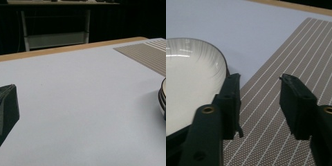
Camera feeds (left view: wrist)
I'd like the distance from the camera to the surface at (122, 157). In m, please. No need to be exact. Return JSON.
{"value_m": 0.19}
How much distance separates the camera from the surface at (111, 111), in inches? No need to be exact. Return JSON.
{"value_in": 10}
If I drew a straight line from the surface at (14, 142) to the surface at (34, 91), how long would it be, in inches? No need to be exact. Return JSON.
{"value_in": 5}
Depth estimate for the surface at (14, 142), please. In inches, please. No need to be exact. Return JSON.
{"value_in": 8}
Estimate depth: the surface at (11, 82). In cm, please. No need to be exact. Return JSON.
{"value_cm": 32}
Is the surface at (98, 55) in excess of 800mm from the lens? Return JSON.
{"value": false}
